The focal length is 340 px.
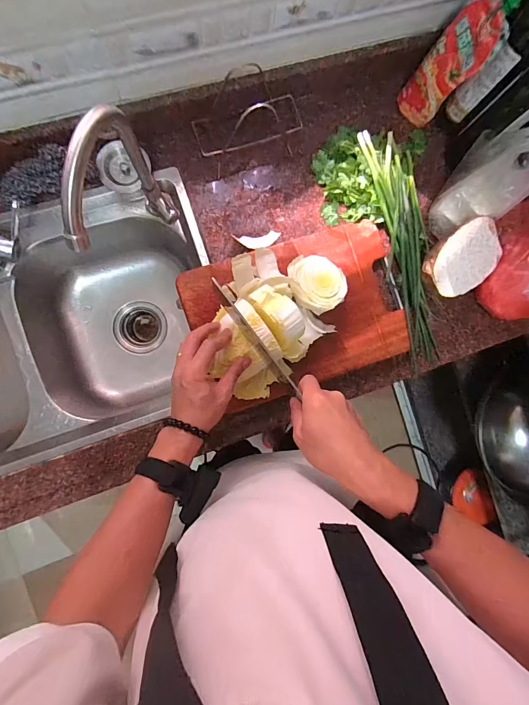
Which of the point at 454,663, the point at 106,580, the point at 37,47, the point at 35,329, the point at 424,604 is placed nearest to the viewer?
the point at 454,663

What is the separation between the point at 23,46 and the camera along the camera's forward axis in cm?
40.0

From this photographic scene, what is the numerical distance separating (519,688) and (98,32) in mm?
681

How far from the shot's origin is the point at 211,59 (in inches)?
19.17

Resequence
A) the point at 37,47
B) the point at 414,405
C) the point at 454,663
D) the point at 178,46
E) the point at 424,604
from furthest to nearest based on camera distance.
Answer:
the point at 414,405
the point at 178,46
the point at 37,47
the point at 424,604
the point at 454,663

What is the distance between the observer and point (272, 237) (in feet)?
1.92

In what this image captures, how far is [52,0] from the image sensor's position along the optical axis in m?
0.36

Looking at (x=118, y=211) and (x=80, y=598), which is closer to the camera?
(x=80, y=598)

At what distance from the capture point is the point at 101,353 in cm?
71.7

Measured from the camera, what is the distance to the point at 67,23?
0.39 meters

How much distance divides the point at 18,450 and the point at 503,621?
0.65 meters

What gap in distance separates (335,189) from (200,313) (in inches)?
12.35

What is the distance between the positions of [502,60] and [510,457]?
91.6cm

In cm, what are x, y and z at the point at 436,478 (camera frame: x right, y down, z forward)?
(69.5, 51.0, 138.9)

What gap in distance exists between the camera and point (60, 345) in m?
0.69

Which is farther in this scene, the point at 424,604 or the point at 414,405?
the point at 414,405

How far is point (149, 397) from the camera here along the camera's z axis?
0.72m

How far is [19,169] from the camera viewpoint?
51.7cm

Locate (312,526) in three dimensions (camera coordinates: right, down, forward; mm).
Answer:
(40, 146, 288)

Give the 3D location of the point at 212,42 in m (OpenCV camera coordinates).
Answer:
(-0.070, -0.422, 0.468)

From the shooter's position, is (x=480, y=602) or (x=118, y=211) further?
(x=118, y=211)

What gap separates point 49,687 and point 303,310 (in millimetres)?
475

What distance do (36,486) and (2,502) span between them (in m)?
0.05
